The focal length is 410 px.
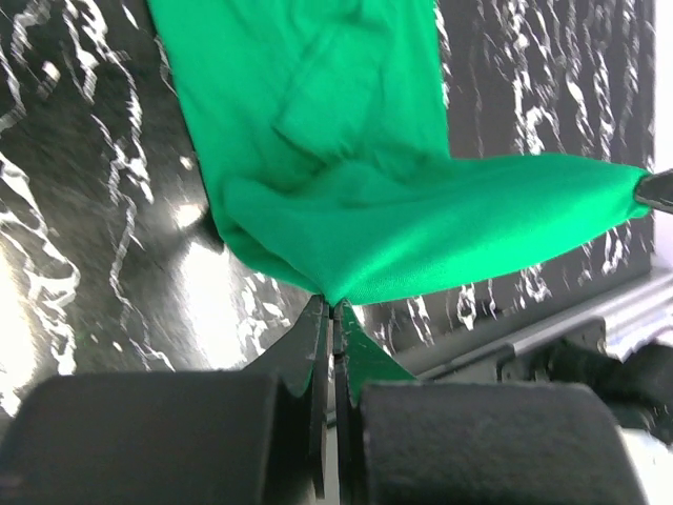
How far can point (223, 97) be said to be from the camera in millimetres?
286

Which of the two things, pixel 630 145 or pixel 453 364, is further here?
pixel 630 145

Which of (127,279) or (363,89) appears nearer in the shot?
(127,279)

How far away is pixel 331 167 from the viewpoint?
1.066ft

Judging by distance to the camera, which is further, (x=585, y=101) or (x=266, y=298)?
(x=585, y=101)

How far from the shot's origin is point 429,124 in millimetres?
374

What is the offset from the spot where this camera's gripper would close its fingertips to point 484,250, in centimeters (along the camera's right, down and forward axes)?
(6.4, -2.2, 2.3)

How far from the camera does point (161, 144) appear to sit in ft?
0.901

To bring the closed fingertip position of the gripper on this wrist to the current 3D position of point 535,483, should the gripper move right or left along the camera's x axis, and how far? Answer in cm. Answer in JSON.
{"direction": "right", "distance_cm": 1.6}

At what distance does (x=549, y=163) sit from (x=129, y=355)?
291 mm

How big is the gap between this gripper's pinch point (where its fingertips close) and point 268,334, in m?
0.188

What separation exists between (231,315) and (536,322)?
0.366 meters

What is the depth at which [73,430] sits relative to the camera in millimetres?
31

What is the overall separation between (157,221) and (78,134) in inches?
2.74

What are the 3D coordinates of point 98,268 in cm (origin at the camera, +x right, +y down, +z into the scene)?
(-15.6, 0.8, 26.4)

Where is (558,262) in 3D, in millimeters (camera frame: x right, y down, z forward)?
(268, 7, 494)

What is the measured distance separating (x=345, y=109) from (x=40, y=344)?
0.887 ft

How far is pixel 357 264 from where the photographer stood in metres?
0.147

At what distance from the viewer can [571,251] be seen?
504 mm

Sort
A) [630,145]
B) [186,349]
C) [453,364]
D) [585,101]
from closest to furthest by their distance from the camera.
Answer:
[186,349] < [453,364] < [585,101] < [630,145]

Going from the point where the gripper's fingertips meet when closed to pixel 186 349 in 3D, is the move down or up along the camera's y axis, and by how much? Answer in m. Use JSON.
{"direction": "down", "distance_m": 0.048}

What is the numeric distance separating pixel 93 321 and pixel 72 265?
0.126 feet

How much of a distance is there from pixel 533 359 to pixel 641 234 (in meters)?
0.275

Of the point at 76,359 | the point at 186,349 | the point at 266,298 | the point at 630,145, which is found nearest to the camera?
the point at 76,359

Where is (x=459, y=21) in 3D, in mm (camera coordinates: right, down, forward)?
(115, -223, 385)

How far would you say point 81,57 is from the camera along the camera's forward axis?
9.78 inches

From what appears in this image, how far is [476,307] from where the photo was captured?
1.420 feet
